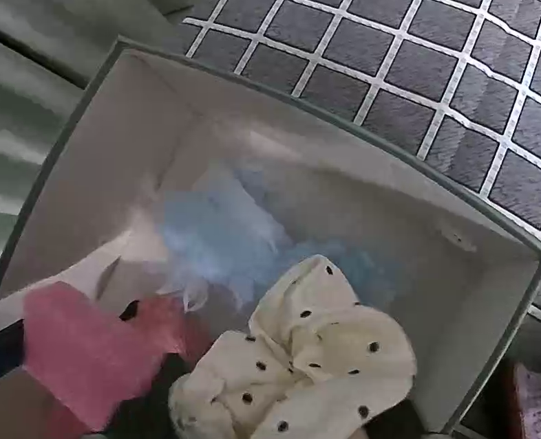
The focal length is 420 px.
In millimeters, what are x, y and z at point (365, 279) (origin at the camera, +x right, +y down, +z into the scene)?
(45, 28, 197)

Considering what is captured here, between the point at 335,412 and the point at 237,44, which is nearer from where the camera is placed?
the point at 335,412

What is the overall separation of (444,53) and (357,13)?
0.062 m

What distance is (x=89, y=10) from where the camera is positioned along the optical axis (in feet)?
2.324

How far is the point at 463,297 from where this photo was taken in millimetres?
206

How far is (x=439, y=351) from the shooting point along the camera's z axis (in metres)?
0.200

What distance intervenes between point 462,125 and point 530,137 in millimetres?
42

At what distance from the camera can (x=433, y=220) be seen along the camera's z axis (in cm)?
18.2

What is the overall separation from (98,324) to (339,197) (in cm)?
14.2

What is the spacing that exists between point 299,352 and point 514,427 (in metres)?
0.141

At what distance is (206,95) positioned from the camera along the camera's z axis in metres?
0.208

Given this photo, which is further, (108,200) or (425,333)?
(108,200)

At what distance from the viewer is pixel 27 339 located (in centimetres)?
14.9

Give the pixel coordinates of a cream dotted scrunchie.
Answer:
(296, 424)

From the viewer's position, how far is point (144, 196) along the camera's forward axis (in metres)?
0.260

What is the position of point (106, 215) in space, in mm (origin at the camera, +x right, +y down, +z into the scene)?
(-96, -3, 235)

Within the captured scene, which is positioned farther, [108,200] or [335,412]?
[108,200]

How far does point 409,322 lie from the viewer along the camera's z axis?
21.1cm
